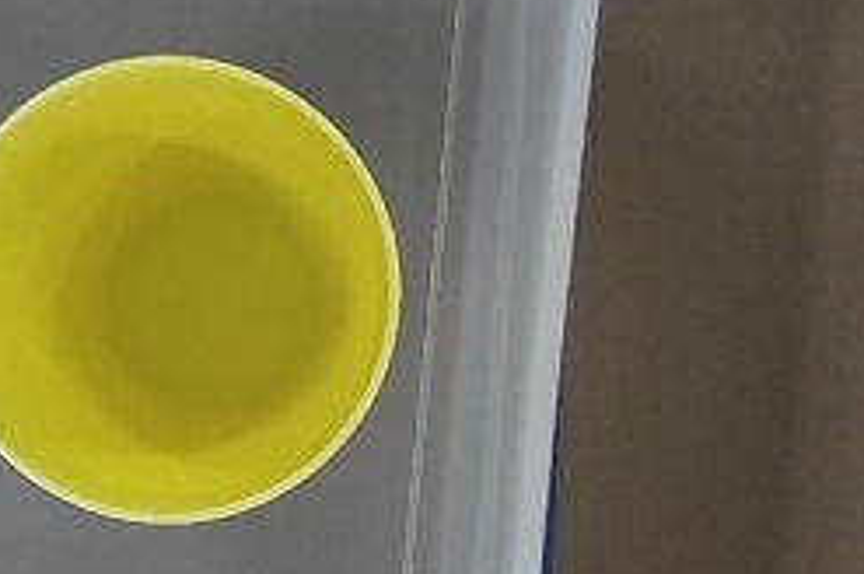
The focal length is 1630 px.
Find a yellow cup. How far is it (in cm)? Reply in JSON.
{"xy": [166, 250], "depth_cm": 34.5}
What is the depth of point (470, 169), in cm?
34.7
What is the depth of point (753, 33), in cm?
34.6
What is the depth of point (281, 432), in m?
0.316
